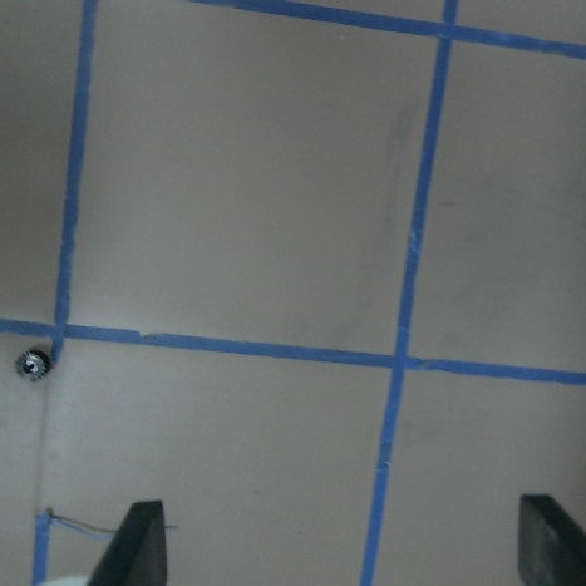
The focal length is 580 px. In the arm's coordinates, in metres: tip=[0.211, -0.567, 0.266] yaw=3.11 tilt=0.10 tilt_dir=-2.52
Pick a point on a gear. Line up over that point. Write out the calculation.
Gear: pixel (34, 364)
Going straight down, the gripper lands at: (283, 362)
Offset right in the image ≈ -0.176 m
Offset up in the image ≈ 0.005 m
Image right, in the arm's axes = (cos(yaw), sin(yaw)) = (cos(3.11), sin(3.11)) = (-1.000, 0.032)
Image up, in the arm's axes = (-sin(yaw), cos(yaw)) = (-0.032, -1.000)
Move = offset right * image right + offset up * image up = -0.176 * (-1.000, 0.032) + 0.005 * (-0.032, -1.000) = (0.176, -0.011) m
Target = tip + move = (0.211, -0.567) + (0.176, -0.011) = (0.387, -0.578) m
Distance to move = sqrt(0.176^2 + (-0.011)^2) = 0.176 m
Lined up before moving (within 0.02 m)? 0.176 >= 0.02, so no
